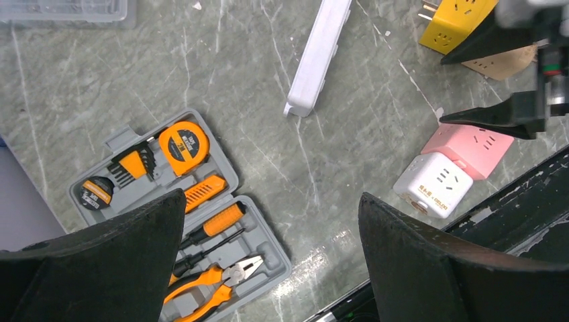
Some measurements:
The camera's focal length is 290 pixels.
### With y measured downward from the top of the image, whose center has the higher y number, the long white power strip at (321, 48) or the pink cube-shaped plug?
the pink cube-shaped plug

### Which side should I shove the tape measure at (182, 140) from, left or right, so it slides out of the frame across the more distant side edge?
left

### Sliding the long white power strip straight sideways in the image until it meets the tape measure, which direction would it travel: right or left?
left

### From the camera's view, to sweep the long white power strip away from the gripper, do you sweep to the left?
no

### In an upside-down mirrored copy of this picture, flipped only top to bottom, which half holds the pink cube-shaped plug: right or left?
right

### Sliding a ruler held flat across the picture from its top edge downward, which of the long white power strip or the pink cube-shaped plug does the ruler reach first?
the long white power strip

